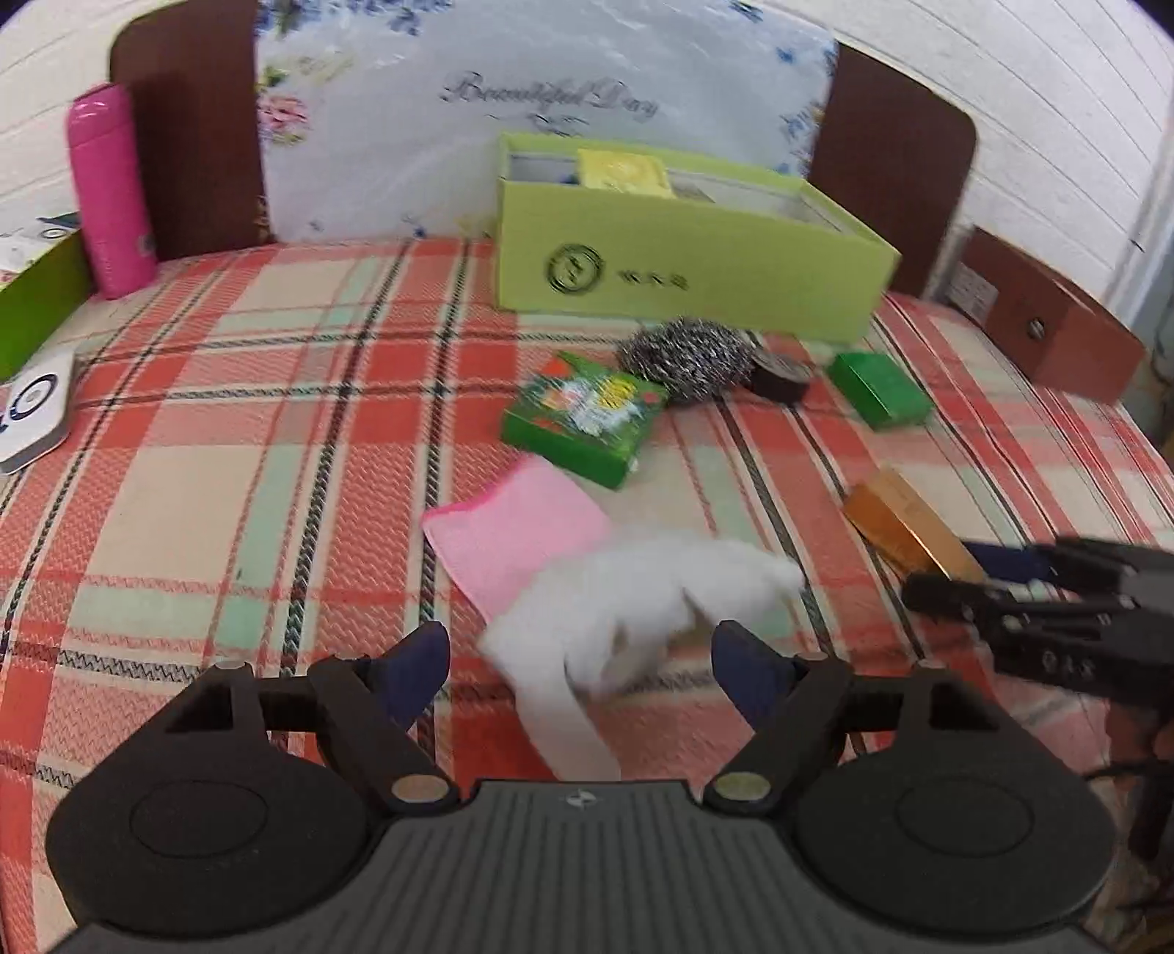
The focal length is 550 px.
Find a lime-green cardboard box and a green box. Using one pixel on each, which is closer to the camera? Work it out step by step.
Lime-green cardboard box: pixel (748, 246), depth ~ 30.8 cm
Green box: pixel (585, 415), depth ~ 24.7 cm
Depths: 24.7 < 30.8
Closer: green box
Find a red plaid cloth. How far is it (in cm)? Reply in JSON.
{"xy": [275, 409], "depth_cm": 24.7}
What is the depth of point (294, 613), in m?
0.178
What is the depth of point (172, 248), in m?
0.368
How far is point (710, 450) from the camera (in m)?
0.270
